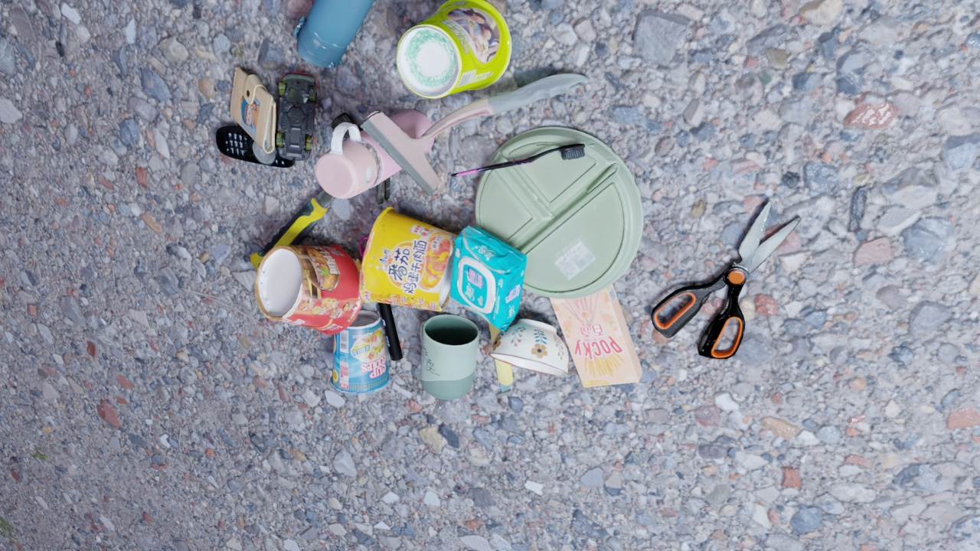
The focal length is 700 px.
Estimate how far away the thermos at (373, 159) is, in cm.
86.4
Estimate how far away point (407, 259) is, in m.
0.915
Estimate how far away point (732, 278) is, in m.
0.864
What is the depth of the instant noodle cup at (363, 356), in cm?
110.7
